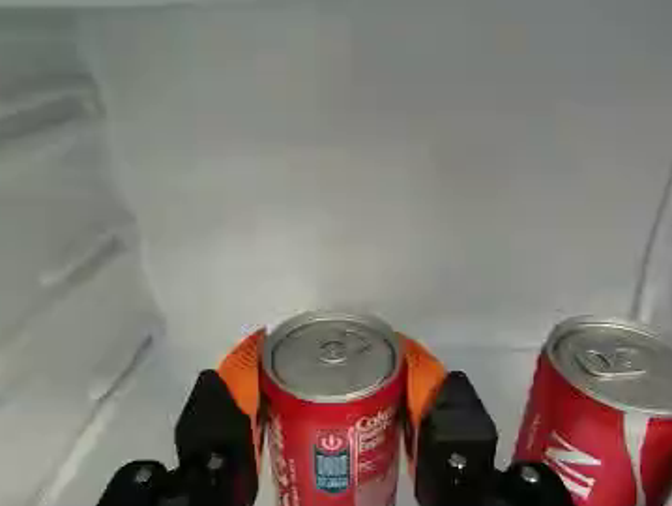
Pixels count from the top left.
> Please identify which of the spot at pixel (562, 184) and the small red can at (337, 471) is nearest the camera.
small red can at (337, 471)
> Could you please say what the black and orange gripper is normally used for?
Grasping and holding objects
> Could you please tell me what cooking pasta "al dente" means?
Cooked until still firm to the bite
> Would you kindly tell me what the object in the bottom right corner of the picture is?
It is a red drink can with a silver top.
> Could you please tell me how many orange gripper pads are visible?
Two
